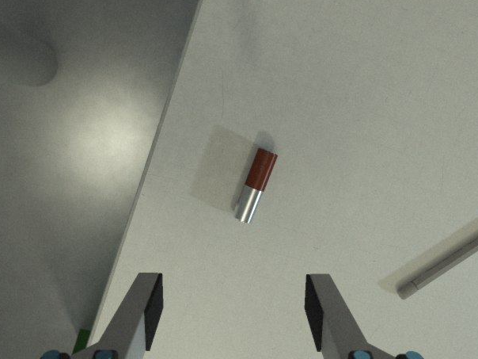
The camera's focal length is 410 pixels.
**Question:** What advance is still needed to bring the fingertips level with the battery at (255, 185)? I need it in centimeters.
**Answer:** 10.4 centimeters

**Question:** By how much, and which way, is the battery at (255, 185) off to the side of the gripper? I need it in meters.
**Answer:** Right: 0.013 meters

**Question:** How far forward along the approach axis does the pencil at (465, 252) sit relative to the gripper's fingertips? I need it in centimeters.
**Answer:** 14.0 centimeters

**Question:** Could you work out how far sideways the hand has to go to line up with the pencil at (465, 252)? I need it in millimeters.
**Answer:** Right: 182 millimeters

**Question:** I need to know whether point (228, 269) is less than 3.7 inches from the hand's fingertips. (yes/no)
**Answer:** No

